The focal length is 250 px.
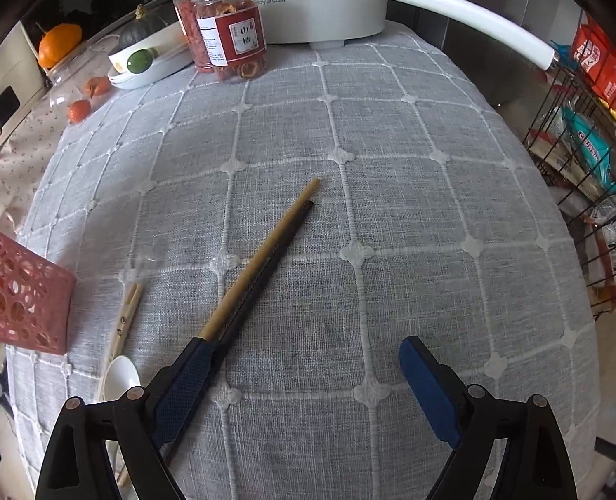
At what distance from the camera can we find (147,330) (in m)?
0.120

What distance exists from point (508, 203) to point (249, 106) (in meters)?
0.215

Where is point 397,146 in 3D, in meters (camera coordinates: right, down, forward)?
(0.062, -0.074, 0.160)

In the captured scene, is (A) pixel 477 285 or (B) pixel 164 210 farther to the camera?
(B) pixel 164 210

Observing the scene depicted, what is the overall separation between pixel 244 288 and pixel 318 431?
80 mm

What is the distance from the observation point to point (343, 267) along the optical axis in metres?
0.128

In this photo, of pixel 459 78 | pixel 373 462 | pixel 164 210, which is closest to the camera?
pixel 373 462

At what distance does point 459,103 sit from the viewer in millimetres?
180

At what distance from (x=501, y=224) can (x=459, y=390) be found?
0.119 metres

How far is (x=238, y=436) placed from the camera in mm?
96

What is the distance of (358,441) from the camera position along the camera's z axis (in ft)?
0.302

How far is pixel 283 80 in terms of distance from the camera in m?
0.203

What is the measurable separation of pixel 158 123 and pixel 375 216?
0.719 feet

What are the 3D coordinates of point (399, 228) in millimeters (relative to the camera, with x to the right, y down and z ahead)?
(51, -12, 135)

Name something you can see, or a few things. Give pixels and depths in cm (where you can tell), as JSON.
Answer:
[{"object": "black chopstick", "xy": [273, 264], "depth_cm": 13.1}, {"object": "long handle", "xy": [469, 22]}]

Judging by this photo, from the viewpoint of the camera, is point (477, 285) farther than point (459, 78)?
No

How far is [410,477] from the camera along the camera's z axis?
3.11 inches

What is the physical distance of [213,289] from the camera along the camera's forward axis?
0.128 metres
